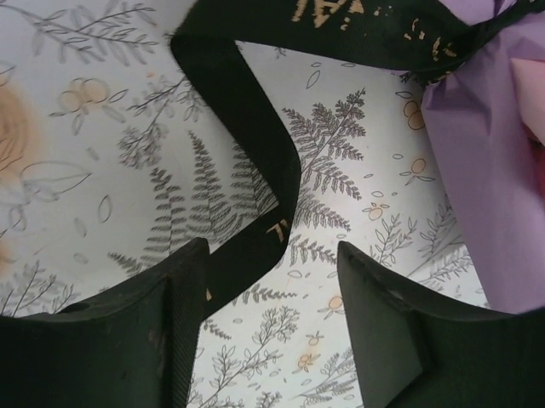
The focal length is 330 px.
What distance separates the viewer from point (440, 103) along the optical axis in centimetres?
13.8

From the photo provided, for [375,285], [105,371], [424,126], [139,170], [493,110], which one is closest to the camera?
[105,371]

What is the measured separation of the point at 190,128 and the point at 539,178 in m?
0.139

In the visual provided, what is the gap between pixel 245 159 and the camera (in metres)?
0.154

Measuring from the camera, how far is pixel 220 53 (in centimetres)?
13.7

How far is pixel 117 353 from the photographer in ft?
0.208

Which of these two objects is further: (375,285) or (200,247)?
(200,247)

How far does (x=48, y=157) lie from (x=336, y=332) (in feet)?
0.574

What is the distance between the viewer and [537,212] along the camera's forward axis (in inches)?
5.17

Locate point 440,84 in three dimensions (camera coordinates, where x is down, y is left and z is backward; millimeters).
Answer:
(-51, -72, -139)

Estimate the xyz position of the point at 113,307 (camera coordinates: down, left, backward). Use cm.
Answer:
(2.3, 3.5, -7.4)

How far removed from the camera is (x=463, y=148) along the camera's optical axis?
0.430 feet

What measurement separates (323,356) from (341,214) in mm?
92

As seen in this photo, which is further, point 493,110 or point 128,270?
point 128,270

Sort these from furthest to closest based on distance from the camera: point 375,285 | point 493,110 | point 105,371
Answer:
1. point 493,110
2. point 375,285
3. point 105,371

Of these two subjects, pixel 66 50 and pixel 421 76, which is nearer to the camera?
pixel 66 50

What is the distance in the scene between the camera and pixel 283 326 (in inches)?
7.45

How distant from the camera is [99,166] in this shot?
14.1cm

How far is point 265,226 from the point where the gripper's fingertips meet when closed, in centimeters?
1.8

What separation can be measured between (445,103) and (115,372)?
14.6 cm

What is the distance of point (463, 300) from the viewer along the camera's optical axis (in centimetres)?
21.6

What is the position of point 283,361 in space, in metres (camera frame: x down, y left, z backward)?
(0.093, -0.009, -0.197)

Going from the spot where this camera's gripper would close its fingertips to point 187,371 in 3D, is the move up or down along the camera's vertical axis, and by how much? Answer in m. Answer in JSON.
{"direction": "down", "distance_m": 0.039}

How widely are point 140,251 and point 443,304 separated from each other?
129mm

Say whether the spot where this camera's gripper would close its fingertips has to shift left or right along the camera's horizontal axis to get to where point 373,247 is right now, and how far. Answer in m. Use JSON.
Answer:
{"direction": "right", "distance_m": 0.057}

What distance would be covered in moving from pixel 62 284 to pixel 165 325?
9.1 cm

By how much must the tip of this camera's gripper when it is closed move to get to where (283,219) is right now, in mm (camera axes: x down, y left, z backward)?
(-11, -6, -14)
